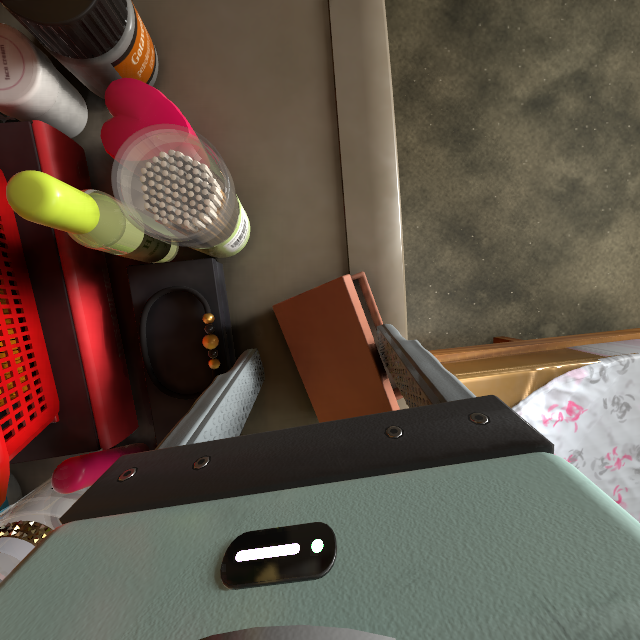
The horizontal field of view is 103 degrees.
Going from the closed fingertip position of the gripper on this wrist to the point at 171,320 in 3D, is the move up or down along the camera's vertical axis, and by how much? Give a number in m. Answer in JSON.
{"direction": "up", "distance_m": 0.023}

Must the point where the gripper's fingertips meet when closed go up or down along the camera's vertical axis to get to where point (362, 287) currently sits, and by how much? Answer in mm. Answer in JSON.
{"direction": "up", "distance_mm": 51}

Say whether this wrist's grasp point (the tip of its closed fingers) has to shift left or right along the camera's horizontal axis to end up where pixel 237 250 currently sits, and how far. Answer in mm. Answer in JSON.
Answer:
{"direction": "left", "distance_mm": 68}

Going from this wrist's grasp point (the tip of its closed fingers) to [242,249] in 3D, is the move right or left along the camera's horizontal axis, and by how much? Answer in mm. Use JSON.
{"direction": "left", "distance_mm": 66}

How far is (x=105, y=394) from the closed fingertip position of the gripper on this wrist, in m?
0.162

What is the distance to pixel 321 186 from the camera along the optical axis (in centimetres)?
21.9

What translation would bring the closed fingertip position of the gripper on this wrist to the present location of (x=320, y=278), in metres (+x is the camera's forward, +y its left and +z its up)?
(0.041, -0.001, 0.060)

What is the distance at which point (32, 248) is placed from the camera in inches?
6.75

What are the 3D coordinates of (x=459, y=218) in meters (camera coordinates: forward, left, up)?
(1.249, -0.685, 0.498)

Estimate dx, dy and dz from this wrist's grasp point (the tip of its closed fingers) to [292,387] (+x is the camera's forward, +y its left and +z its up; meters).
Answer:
(0.047, 0.025, -0.038)

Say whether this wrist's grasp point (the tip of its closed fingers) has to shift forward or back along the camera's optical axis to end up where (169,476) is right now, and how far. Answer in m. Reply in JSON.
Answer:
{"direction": "back", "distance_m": 0.120}

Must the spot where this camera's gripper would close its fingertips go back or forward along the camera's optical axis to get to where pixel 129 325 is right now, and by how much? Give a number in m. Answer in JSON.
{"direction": "forward", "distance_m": 0.031}

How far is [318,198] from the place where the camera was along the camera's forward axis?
220 mm

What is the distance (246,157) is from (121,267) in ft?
0.455

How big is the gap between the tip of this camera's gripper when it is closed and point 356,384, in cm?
3.5

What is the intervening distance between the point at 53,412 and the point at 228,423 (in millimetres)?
152

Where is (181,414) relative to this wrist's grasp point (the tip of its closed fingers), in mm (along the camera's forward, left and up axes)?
(14, 108, -50)

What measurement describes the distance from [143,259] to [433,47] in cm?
169.5

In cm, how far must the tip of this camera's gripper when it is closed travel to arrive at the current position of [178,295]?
11.4

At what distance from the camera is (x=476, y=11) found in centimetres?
117.6
